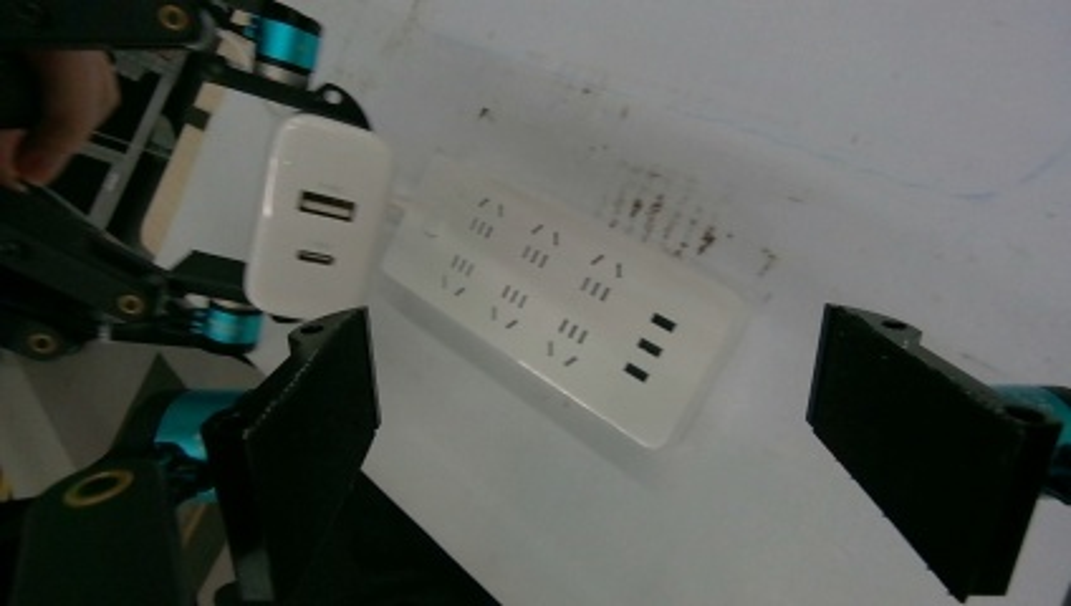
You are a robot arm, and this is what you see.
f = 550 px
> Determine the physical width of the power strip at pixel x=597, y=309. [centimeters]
9 centimeters.
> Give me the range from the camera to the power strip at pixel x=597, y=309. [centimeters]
28 centimeters.
